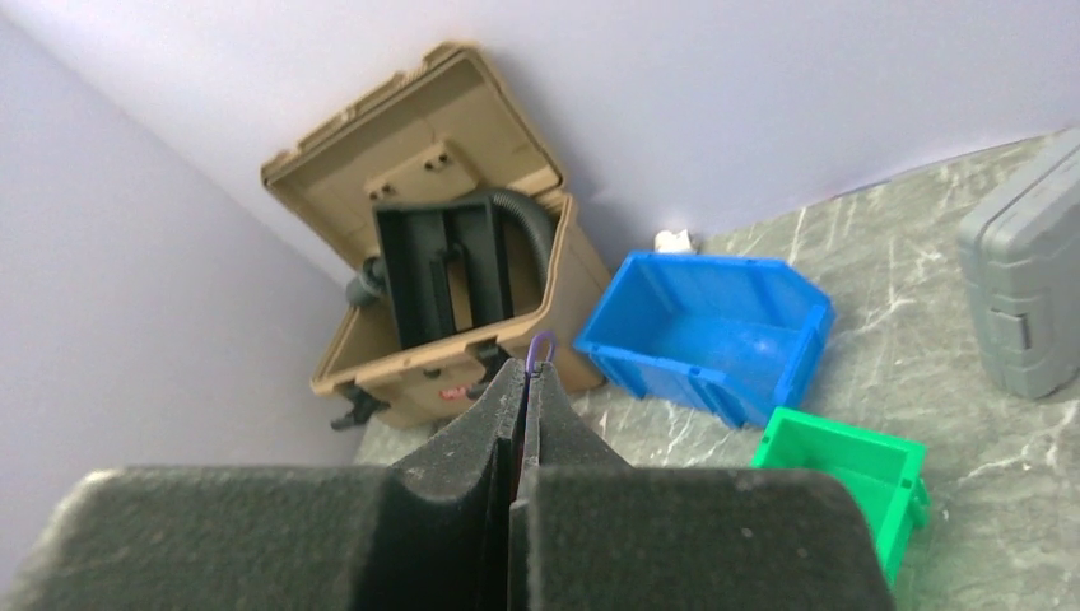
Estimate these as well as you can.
(1) Is it true that the small green plastic bin at (871,458) is anywhere but the right half of the image?
Solution: No
(2) Suppose a fan blew on the grey case at (1018,236) from the side that faces the centre of the picture. Which way would it get pushed, right or left?
Solution: Right
